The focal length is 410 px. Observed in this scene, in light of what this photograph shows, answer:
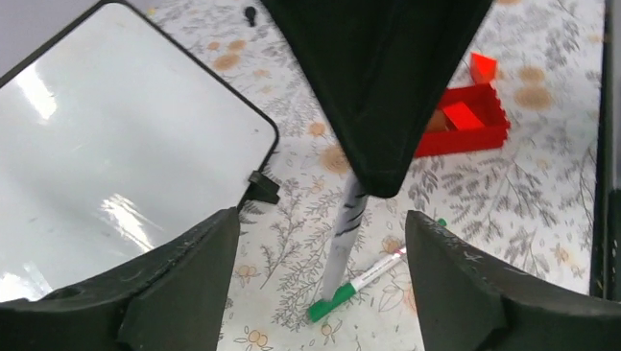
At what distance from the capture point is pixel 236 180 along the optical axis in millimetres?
400

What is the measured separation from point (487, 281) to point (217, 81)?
1.250ft

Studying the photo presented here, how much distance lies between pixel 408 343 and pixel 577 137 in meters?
0.27

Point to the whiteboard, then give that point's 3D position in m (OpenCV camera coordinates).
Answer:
[80,164], at (-0.178, -0.009, 0.325)

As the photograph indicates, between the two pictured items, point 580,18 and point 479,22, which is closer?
point 479,22

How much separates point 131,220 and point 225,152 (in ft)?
0.35

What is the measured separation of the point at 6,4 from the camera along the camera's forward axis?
55.5cm

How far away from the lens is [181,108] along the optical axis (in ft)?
1.28

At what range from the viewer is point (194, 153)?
38.2cm

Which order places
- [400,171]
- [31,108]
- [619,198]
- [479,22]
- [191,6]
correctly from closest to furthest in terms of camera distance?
[479,22] → [400,171] → [31,108] → [619,198] → [191,6]

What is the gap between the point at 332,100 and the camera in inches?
5.14

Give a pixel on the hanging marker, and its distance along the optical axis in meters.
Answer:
(346, 231), 0.161 meters

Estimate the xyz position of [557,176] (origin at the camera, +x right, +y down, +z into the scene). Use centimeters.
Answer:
(22.9, 0.1, 37.3)

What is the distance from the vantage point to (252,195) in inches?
16.36

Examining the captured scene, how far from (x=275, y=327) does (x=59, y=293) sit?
279mm

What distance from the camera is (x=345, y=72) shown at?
0.414 feet

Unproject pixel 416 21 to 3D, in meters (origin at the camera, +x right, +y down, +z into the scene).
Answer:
(0.031, -0.044, 0.117)

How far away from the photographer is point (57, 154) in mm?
317

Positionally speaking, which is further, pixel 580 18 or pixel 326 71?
pixel 580 18
